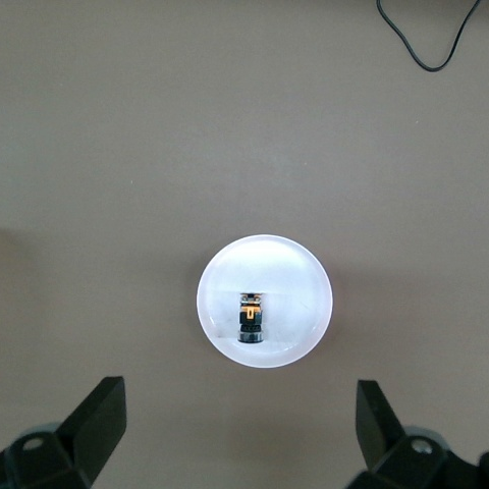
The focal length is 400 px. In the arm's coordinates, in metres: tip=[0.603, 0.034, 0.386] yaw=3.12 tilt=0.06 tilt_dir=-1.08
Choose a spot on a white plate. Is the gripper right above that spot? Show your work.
White plate: pixel (273, 267)
Where the gripper would land: (268, 271)
Offset right in the picture ≈ 0.007 m
Offset up in the picture ≈ 0.006 m
Picture right, in the arm's axes = (cos(yaw), sin(yaw)) = (cos(3.12), sin(3.12)) = (-1.000, 0.022)
Picture up, in the arm's axes = (-sin(yaw), cos(yaw)) = (-0.022, -1.000)
Move = offset right · picture right + offset up · picture up = 0.007 · (-1.000, 0.022) + 0.006 · (-0.022, -1.000) = (-0.007, -0.006) m
New position = tip + move = (0.603, 0.034) + (-0.007, -0.006) = (0.596, 0.028) m
Length of the move = √((-0.007)² + (-0.006)²) = 0.009 m
Lined up (within 0.02 m)? 0.009 < 0.02, so yes
